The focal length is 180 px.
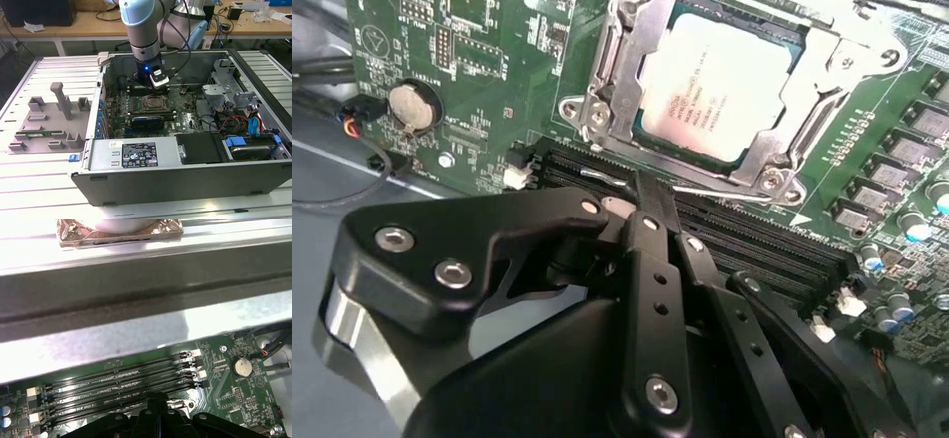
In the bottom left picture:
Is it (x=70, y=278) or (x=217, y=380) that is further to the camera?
(x=217, y=380)

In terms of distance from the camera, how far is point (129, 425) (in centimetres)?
9.2

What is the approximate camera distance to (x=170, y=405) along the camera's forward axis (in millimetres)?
178

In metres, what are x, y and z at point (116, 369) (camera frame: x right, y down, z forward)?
(-0.029, 0.038, 0.178)

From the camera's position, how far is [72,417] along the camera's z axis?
164 millimetres

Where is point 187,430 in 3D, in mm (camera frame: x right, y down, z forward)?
(19, 43, 77)

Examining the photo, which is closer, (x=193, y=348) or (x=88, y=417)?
(x=88, y=417)

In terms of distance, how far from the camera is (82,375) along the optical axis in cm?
17.3

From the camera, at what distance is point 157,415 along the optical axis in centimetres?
10.0

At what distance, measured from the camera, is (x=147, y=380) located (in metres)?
0.180

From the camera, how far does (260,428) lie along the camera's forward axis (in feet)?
0.607

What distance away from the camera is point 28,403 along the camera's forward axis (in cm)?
14.7

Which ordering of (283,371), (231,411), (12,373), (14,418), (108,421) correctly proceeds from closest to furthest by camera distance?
1. (12,373)
2. (108,421)
3. (14,418)
4. (231,411)
5. (283,371)

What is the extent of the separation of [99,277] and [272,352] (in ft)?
0.822

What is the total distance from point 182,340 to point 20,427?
0.188 meters

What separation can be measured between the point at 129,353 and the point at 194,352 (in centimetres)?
15.3

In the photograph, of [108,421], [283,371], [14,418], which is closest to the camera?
[108,421]

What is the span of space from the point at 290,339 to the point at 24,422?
31.1 cm

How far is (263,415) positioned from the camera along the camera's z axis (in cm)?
19.3

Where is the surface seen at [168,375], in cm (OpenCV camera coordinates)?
(2.4, 4.5, 18.3)

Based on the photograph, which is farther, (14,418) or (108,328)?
(14,418)

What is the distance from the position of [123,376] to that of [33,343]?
152 mm

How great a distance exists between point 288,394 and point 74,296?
0.905 ft
